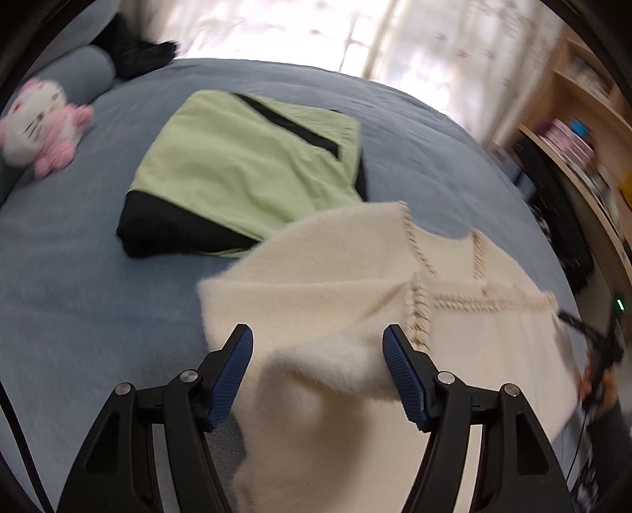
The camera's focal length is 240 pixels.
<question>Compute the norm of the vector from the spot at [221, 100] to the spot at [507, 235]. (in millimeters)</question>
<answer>638 millimetres.</answer>
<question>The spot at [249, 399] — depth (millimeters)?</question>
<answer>137 millimetres.</answer>
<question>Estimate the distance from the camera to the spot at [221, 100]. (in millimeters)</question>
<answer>298 millimetres.</answer>
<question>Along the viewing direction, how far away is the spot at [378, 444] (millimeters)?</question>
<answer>137 millimetres.</answer>
